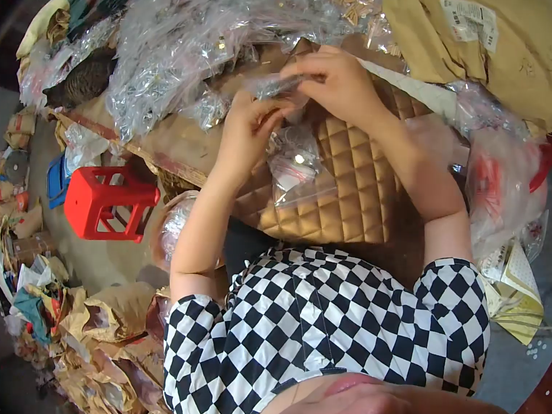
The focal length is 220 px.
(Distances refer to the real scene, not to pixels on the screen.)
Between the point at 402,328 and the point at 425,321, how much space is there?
0.028 meters

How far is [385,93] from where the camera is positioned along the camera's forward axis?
1.248ft

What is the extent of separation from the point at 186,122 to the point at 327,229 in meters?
0.400

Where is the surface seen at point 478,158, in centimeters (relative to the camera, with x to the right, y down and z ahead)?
(43.4, -10.8, 32.3)

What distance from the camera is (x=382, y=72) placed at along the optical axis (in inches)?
15.57

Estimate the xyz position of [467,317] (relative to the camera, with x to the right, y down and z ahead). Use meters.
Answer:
(0.208, 0.124, 0.154)

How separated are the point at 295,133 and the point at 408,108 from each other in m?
0.256

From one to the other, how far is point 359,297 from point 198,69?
0.512 m

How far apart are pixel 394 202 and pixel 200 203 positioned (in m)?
0.350

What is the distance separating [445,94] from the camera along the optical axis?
1.150ft

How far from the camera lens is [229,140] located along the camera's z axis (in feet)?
0.875

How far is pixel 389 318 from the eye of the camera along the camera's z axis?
0.726ft

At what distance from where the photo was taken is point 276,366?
0.197 meters

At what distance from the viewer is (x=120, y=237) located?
113.5 centimetres

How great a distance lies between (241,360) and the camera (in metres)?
0.206

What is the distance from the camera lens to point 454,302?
178 mm

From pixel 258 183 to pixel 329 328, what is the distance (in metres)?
0.293

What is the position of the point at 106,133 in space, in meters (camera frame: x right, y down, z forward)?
(-0.545, -0.232, 0.530)
